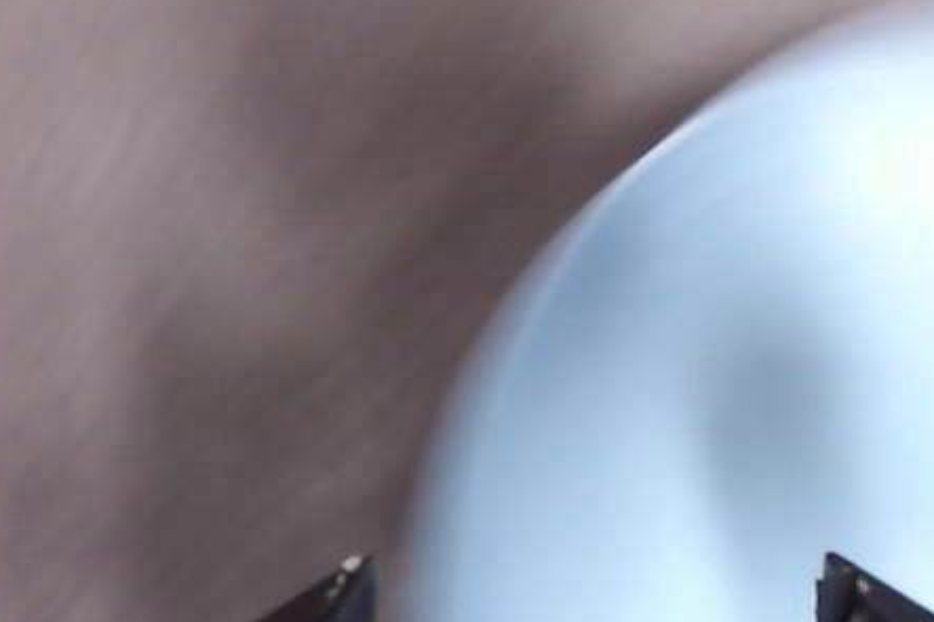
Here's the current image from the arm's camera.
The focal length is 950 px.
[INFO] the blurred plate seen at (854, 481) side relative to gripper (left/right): right
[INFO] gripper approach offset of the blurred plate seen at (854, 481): 7.4 centimeters
